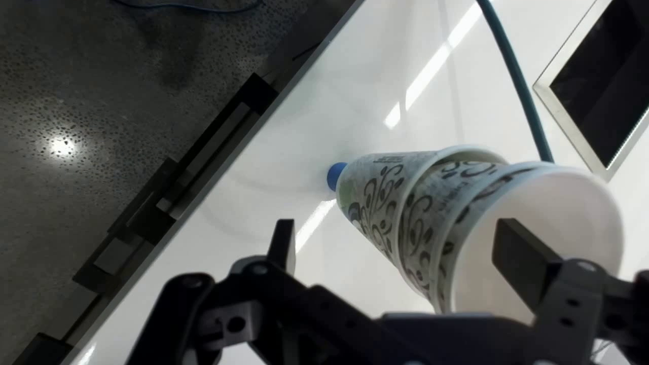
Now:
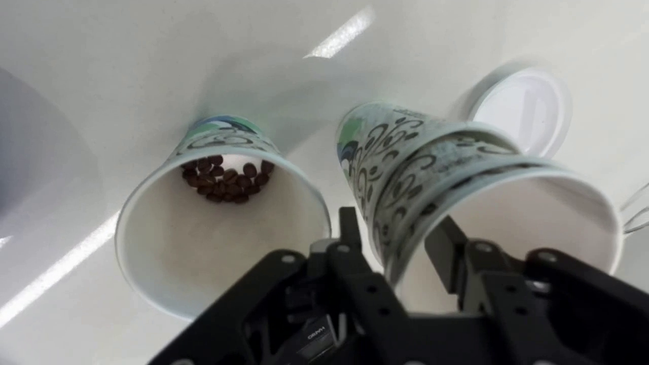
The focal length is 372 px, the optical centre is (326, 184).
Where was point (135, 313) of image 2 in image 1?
out of view
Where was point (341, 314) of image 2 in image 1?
on the gripper
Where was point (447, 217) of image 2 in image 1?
on the gripper
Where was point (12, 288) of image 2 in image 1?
out of view
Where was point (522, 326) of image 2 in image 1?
on the gripper
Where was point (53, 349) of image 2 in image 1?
out of view
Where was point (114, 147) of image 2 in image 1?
out of view
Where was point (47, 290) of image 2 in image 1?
out of view
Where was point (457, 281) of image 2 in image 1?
on the gripper
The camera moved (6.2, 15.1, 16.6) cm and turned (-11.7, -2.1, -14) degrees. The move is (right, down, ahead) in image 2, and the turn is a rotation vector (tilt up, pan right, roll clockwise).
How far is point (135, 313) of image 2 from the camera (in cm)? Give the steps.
Same point in image 1: out of view, so can't triangulate
Depth by eye ≈ 29.6 cm
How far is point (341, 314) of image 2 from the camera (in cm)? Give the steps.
Same point in image 1: it moves with the camera, so can't triangulate
Depth by eye ≈ 10.2 cm
